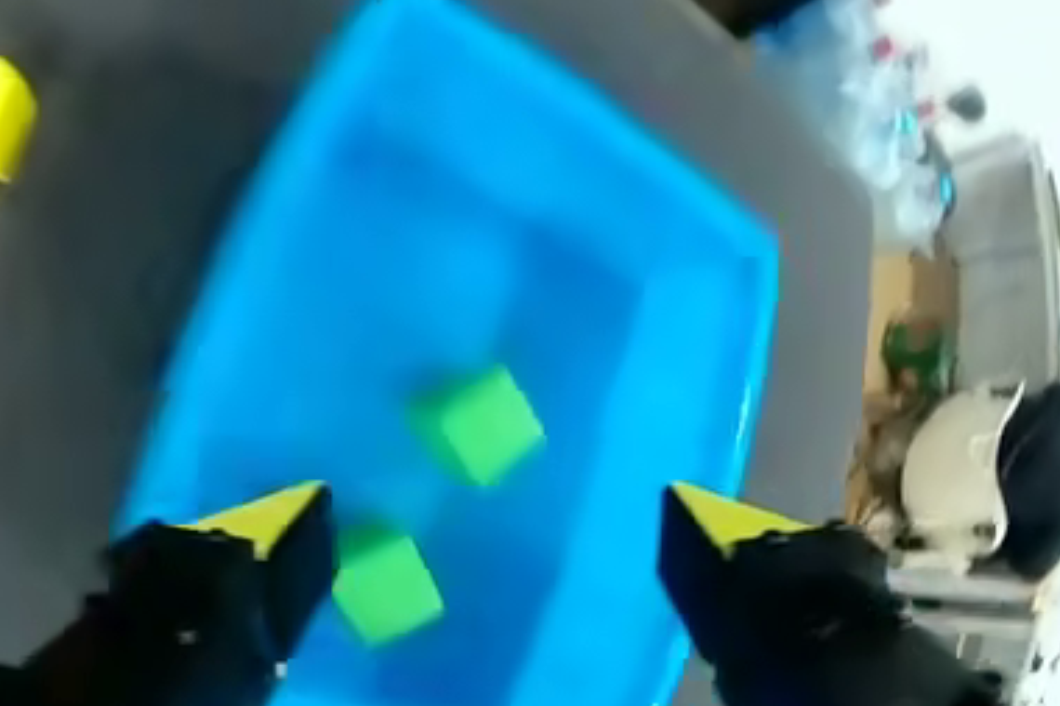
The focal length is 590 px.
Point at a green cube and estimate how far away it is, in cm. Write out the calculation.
Location: (478, 425)
Opposite edges: (452, 385), (509, 471)
Size in the image = √((509 − 452)² + (471 − 385)²) = 103 px
Real size ≈ 3.3 cm
Distance from the camera = focal length × real size / size in the image = 590 × 3.3 / 103 = 18.9 cm
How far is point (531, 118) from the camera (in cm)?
18.4
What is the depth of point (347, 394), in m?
0.19
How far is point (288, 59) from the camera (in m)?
0.20
